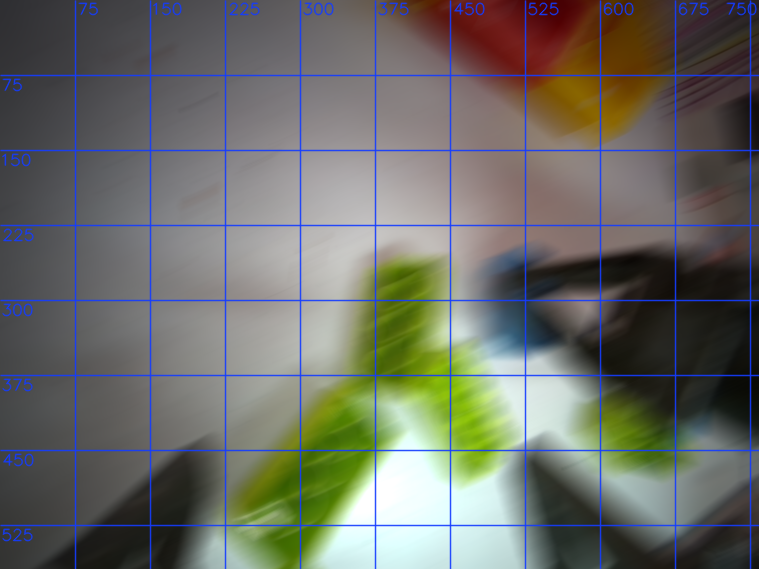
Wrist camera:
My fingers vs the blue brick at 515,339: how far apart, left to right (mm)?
right: 101 mm

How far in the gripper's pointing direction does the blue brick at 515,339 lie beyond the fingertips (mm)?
around 107 mm

